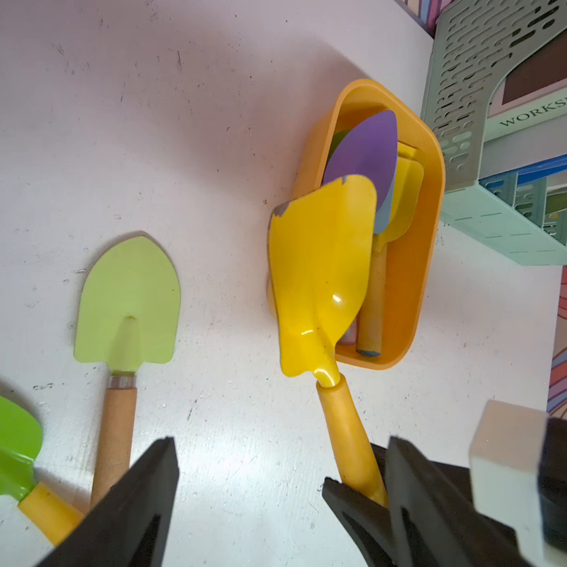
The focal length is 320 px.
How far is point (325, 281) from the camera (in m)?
0.159
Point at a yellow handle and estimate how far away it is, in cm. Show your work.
Position in the image: (358, 467)
Edge pixels: (331, 387), (367, 497)
Size in the image = sqrt((367 - 331)^2 + (497 - 387)^2) = 116 px
Real size ≈ 6.8 cm
Distance = focal length * real size / size in the image = 320 * 6.8 / 116 = 18.8 cm
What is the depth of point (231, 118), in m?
0.297
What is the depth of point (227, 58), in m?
0.294
